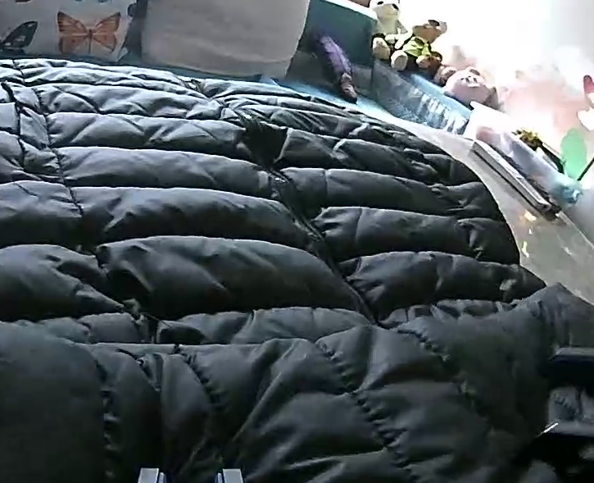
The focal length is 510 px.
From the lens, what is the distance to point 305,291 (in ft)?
0.772

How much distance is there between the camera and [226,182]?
286 mm

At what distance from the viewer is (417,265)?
308 millimetres

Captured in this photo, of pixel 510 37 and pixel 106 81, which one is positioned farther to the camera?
pixel 510 37

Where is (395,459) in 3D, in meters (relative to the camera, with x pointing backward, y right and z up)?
(-0.155, 0.035, -0.070)

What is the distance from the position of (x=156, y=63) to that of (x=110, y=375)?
70.76 inches

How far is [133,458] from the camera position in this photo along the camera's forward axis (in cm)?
11.8

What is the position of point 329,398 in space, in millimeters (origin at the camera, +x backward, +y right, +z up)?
(-167, 12, -52)

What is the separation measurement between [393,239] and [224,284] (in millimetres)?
148

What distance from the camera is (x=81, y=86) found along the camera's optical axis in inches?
12.52

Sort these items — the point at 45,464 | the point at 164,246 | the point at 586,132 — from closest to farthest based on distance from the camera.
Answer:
the point at 45,464
the point at 164,246
the point at 586,132

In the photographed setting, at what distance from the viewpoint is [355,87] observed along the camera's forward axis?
2334 mm

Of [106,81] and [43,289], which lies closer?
[43,289]

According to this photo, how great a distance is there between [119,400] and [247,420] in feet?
0.138

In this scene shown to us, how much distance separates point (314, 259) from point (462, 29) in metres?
2.514

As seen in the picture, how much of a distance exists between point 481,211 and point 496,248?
46 millimetres

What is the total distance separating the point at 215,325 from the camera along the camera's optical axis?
190 mm

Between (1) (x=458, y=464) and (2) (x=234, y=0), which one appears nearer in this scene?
(1) (x=458, y=464)

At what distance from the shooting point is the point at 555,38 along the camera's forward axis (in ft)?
6.361

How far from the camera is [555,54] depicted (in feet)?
6.407

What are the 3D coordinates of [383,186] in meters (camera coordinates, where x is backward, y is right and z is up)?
(-0.376, 0.065, 0.042)

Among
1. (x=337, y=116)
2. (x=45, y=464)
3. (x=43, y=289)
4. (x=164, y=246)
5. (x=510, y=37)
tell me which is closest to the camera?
(x=45, y=464)

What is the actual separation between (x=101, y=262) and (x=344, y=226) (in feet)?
0.546
